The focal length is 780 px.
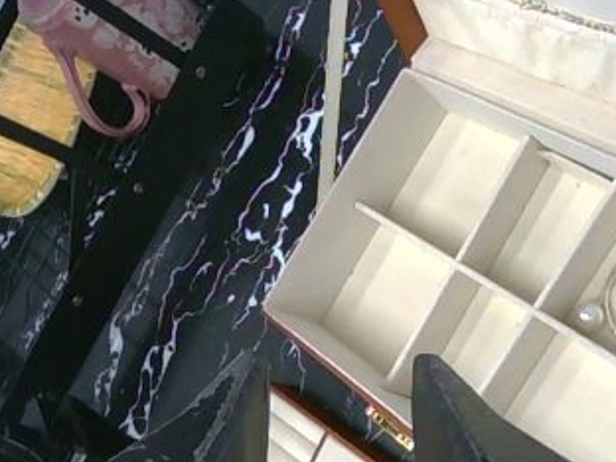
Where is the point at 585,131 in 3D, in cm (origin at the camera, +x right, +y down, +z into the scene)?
(13.5, -4.8, 37.1)

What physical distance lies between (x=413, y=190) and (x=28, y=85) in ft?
1.38

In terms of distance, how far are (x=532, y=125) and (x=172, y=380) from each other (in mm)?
325

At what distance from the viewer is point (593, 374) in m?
0.39

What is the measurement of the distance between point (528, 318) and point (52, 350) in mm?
363

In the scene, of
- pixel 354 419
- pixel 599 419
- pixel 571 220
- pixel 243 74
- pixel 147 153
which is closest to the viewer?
pixel 599 419

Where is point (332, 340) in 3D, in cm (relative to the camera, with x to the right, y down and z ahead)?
(1.6, 6.8, 47.9)

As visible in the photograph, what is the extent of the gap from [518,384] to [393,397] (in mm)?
67

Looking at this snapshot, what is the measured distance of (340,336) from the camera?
0.49m

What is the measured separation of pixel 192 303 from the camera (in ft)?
1.92

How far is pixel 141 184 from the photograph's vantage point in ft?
1.89

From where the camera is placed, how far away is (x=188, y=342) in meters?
0.57

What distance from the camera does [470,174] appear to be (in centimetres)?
46.8

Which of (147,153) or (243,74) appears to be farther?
(243,74)

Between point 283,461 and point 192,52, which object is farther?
point 192,52

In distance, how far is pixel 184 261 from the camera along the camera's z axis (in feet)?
1.98

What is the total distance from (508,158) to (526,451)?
1.255 feet

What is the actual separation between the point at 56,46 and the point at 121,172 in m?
0.10

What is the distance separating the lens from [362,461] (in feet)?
1.43

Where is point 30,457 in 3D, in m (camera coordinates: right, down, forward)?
(-0.159, 0.130, 0.444)

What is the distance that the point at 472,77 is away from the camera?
16.51 inches

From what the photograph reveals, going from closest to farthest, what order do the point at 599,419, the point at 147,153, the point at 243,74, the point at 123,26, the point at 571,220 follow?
the point at 599,419 → the point at 571,220 → the point at 123,26 → the point at 147,153 → the point at 243,74

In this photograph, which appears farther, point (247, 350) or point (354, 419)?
point (247, 350)
